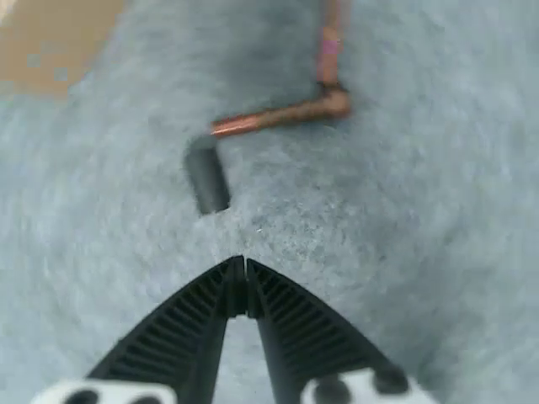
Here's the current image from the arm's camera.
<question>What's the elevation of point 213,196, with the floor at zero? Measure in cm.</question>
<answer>Relative to the floor, the height of point 213,196 is 1.6 cm.</answer>
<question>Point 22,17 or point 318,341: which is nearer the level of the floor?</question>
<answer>Of point 22,17 and point 318,341, point 22,17 is lower.</answer>
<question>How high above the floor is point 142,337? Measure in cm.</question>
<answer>Relative to the floor, the height of point 142,337 is 13.3 cm.</answer>
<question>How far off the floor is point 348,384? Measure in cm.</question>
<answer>Relative to the floor, the height of point 348,384 is 14.4 cm.</answer>
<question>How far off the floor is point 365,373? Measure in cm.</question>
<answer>Relative to the floor, the height of point 365,373 is 14.0 cm.</answer>
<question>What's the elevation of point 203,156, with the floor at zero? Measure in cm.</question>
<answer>Point 203,156 is 1.6 cm above the floor.</answer>
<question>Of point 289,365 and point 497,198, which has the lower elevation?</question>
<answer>The one that's lower is point 497,198.</answer>
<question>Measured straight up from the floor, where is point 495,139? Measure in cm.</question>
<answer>Point 495,139 is 0.0 cm above the floor.</answer>
